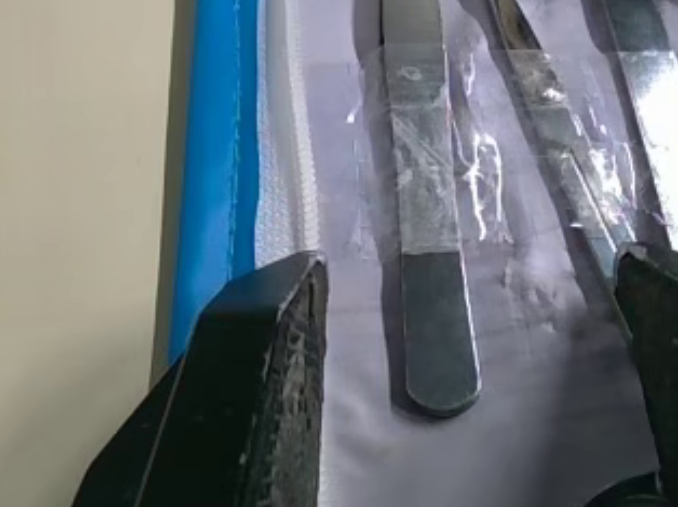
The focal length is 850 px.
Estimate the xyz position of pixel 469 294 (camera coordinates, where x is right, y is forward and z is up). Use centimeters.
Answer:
(1.6, 10.7, -0.5)

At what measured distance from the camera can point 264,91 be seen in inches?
4.75

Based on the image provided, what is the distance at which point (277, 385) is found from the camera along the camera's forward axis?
0.07 m

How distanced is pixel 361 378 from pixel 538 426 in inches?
0.84

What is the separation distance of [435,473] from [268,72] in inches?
2.38

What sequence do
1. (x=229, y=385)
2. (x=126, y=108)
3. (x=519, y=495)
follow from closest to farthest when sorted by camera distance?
(x=229, y=385) → (x=519, y=495) → (x=126, y=108)

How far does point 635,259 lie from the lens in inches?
3.42

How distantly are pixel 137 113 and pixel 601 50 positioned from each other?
7.4 cm

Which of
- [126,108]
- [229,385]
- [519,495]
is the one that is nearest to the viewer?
[229,385]

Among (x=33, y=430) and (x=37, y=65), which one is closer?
(x=33, y=430)

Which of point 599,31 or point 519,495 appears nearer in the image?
point 519,495

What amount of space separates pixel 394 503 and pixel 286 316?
2.9cm

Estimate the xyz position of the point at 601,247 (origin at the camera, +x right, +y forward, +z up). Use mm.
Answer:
(35, 112, 1)

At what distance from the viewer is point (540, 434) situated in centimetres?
9.9

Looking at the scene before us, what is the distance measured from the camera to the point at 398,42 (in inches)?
5.11

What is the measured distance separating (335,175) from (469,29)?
3.8cm

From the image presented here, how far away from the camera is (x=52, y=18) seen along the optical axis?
0.14 m

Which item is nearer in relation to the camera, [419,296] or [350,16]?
[419,296]

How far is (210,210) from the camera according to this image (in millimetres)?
110

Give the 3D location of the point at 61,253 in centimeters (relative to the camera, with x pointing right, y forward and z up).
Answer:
(-3.6, 11.3, 0.0)

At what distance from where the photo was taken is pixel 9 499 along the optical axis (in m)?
0.10

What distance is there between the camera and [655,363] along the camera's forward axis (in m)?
0.08
